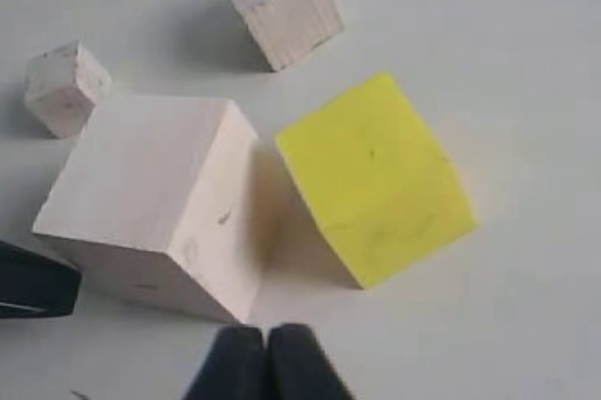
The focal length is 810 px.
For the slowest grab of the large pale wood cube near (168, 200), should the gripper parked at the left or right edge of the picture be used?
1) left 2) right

2

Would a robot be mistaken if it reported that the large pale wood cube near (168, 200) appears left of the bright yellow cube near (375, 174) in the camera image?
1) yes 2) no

2

